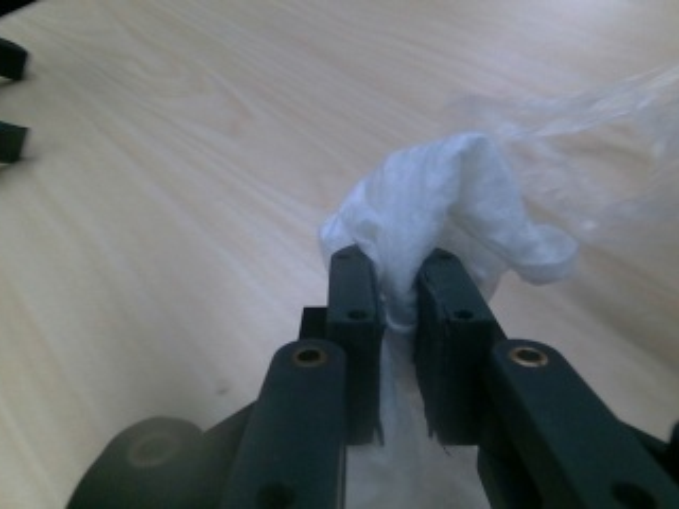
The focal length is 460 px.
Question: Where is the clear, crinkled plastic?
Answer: It is lying on the pale wood-grain surface.

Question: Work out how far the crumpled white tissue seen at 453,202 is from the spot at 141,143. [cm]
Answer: 22.8

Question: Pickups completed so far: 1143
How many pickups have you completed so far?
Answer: I have completed 1143 pickups so far.

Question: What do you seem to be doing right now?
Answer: Picking up a crumpled tissue.

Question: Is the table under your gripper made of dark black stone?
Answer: No, it's pale with a wood grain.

